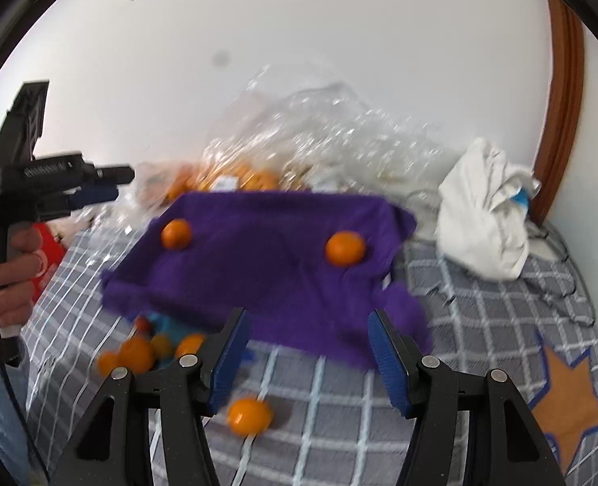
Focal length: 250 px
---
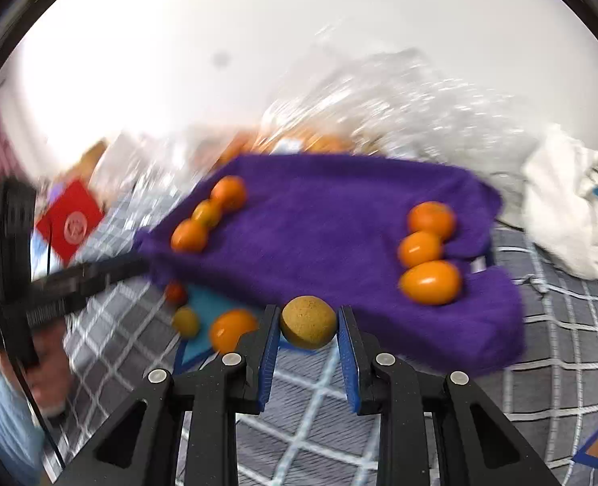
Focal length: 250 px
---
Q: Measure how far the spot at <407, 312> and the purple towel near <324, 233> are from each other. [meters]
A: 0.129 m.
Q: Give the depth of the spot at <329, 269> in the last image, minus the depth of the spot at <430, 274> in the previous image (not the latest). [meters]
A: -0.042 m.
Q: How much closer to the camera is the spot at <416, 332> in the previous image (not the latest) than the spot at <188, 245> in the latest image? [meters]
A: 0.064 m.
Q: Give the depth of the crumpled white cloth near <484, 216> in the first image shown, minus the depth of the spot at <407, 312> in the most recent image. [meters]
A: 0.086 m.
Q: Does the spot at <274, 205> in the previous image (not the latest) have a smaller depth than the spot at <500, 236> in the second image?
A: No.
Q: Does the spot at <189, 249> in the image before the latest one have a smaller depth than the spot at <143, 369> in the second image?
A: No.
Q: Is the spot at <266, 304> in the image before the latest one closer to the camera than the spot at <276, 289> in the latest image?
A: No.
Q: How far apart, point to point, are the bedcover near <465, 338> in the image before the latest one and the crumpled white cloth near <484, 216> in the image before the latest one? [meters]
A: 0.134 m.
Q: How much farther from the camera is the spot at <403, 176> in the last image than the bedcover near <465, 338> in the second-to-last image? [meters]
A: 0.087 m.
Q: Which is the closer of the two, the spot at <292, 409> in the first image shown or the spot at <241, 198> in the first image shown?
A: The spot at <292, 409> in the first image shown.
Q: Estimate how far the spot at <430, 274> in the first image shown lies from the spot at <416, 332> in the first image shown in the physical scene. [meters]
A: 0.098 m.
